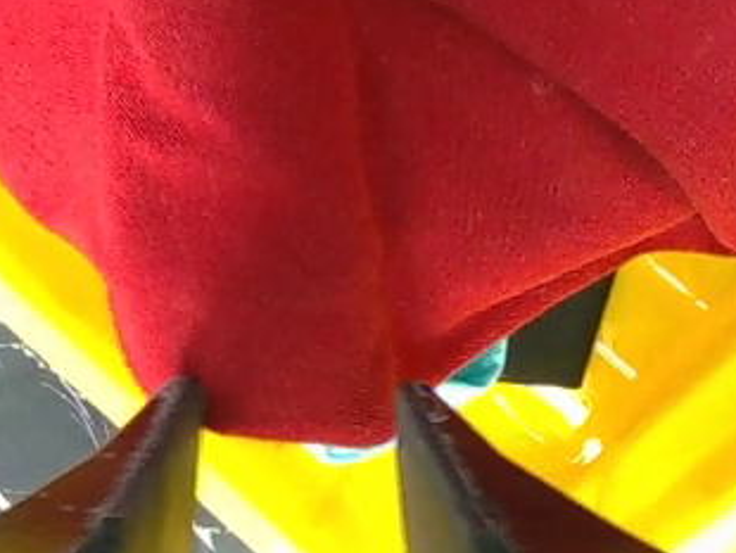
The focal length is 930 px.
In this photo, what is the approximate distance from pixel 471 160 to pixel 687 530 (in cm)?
8.9

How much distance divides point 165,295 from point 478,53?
60mm

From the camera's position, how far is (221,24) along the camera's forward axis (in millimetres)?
123

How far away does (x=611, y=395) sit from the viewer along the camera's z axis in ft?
0.790

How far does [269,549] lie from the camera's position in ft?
0.728

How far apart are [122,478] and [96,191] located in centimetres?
5.3

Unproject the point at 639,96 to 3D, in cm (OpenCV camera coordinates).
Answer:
(4.0, -2.7, 14.0)

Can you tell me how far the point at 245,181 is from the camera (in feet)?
0.436

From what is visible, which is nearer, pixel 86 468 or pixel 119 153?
pixel 86 468

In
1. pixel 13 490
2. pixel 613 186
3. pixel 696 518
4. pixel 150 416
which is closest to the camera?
pixel 150 416

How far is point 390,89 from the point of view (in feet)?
0.469

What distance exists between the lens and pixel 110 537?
0.278ft

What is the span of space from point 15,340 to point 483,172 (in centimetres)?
22.5

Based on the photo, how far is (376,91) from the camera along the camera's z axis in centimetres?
14.3

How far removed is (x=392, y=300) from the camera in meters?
0.154

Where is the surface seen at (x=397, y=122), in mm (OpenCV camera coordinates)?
(4, -24, 145)

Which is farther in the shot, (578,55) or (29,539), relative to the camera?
(578,55)

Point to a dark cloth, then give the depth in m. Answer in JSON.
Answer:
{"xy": [559, 331], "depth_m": 0.217}
